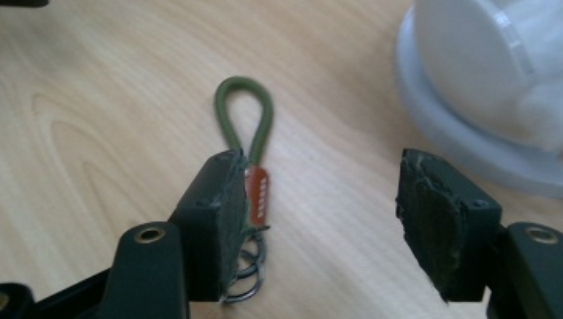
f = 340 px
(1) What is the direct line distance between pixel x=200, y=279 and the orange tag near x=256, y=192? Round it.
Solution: 10 cm
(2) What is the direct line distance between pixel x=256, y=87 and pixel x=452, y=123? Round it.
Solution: 12 cm
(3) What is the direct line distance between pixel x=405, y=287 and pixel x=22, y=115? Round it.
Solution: 24 cm
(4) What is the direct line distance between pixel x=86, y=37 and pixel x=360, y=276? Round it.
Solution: 24 cm
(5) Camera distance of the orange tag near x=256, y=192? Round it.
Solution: 18 cm
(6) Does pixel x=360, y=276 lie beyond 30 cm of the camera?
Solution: no
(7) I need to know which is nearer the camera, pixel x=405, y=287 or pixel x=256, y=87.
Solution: pixel x=405, y=287
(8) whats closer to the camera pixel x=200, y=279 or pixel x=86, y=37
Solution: pixel x=200, y=279
